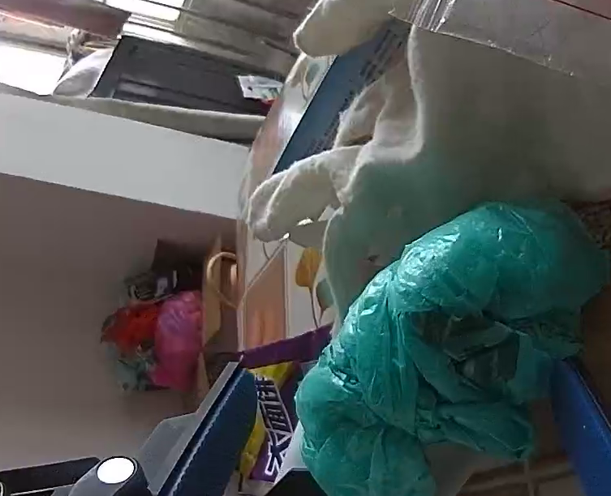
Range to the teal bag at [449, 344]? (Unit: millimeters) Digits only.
136

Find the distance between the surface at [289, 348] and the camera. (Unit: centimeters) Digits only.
34.6

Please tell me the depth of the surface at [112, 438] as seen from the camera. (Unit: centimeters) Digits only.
143.2

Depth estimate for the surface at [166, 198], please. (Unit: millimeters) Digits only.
1337

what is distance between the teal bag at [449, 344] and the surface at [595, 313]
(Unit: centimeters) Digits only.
5.2

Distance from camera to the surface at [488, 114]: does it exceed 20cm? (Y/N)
N.

